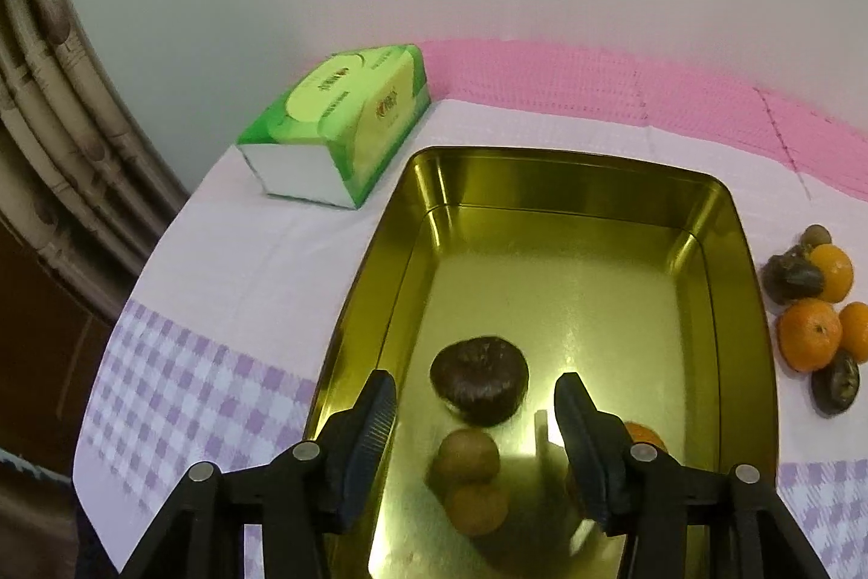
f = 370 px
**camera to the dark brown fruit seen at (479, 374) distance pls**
roughly 14.5 cm

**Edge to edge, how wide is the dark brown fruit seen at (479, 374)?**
roughly 3.9 cm

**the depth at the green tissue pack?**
roughly 19.8 cm

